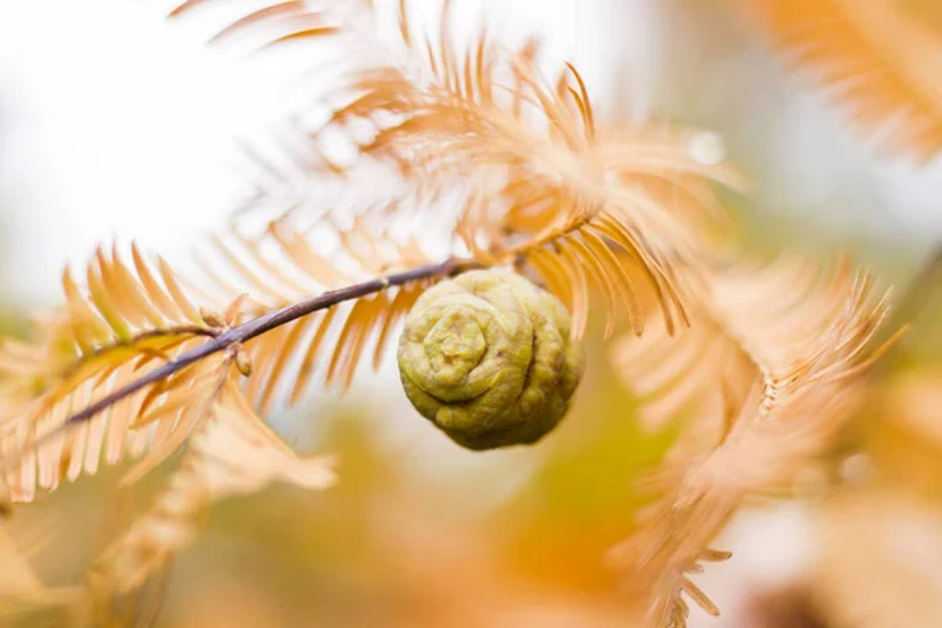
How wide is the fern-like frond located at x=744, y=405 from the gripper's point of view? 23 mm
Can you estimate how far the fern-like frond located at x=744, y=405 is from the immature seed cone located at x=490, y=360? 27 mm
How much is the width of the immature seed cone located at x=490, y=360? 20 mm
